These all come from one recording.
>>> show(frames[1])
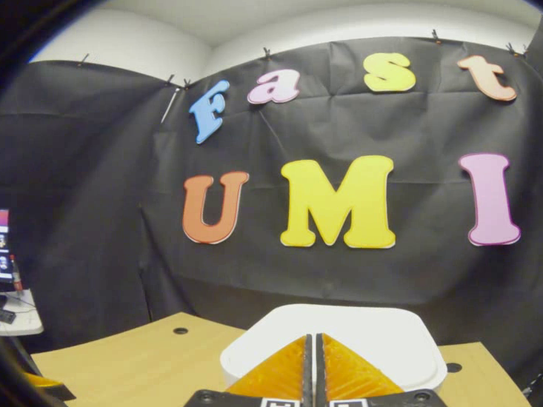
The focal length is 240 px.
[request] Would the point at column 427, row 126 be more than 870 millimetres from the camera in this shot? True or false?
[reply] False
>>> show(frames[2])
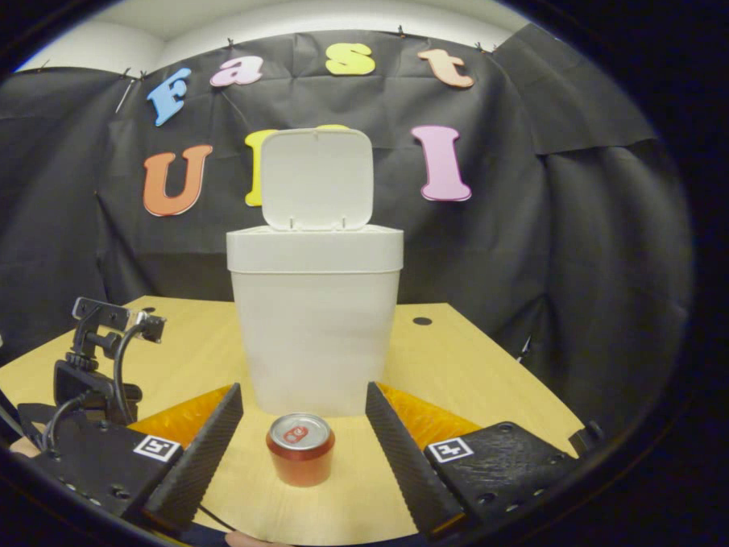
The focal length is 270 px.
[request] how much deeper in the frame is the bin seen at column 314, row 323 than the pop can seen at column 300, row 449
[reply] 110 millimetres
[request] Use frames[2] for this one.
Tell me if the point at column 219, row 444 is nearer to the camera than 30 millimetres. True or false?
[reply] False
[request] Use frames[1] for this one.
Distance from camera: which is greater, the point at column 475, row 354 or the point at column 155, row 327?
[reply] The point at column 155, row 327
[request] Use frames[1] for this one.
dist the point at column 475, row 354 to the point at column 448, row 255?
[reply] 369 millimetres
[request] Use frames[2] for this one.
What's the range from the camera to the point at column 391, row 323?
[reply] 304 millimetres
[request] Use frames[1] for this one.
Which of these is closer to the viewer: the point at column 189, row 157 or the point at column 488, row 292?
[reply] The point at column 488, row 292
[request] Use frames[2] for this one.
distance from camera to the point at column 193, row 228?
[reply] 724 millimetres
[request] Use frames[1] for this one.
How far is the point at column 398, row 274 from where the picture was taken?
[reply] 549 millimetres
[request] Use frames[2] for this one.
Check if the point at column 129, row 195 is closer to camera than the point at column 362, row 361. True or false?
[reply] False
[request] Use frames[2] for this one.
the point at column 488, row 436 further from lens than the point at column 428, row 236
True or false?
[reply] False
